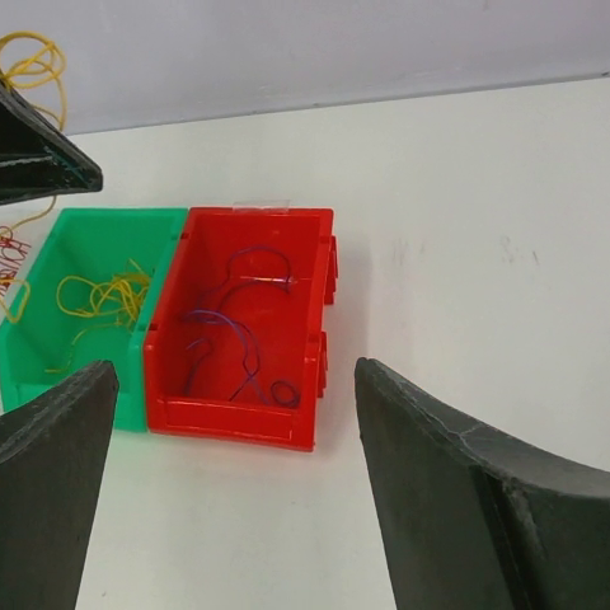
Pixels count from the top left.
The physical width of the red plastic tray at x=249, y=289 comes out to 11.9 centimetres.
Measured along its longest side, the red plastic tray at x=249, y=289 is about 18.1 centimetres.
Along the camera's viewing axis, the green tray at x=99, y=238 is 48.9 centimetres out.
